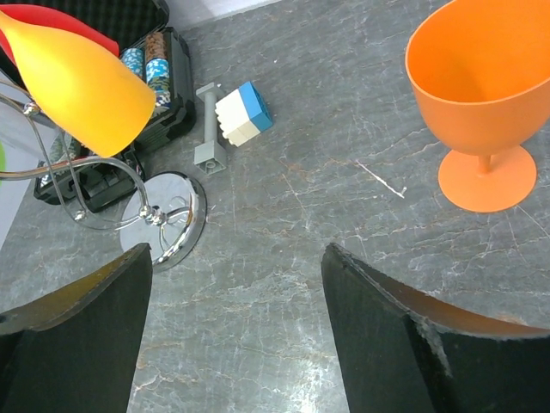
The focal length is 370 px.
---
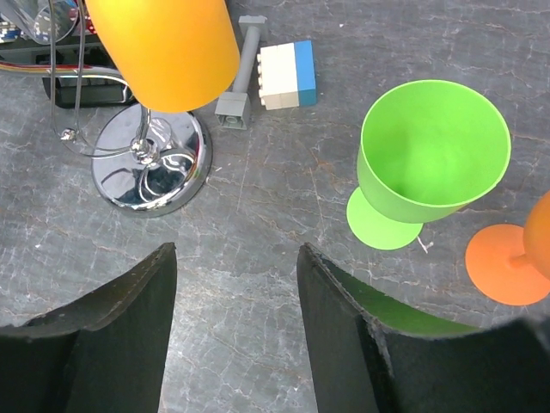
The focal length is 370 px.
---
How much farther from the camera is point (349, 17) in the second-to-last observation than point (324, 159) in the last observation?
0.093 m
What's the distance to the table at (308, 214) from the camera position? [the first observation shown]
0.417 m
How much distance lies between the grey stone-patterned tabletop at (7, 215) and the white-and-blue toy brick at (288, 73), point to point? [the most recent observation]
0.385 m
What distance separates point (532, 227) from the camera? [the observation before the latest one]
0.321 m
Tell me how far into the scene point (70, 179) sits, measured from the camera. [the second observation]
0.440 m
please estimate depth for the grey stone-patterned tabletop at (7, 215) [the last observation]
0.436 m
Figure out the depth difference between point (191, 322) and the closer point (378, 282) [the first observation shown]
0.329 m
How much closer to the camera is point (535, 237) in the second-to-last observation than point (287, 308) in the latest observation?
0.053 m
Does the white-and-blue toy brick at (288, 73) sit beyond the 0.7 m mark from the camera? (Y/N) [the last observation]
N
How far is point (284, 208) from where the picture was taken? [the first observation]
0.435 m
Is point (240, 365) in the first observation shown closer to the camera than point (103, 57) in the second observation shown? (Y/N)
Y
